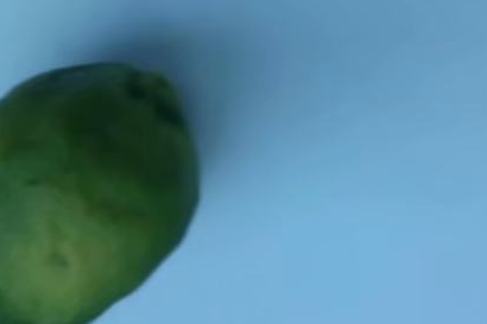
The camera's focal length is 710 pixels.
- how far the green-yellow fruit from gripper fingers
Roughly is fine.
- Approximately 5 cm.
